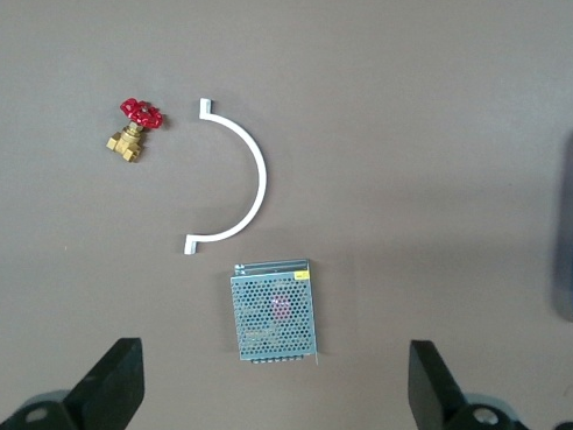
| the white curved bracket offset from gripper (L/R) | 11.3 centimetres to the left |
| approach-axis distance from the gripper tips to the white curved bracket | 40.8 centimetres |
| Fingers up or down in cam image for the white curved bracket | up |
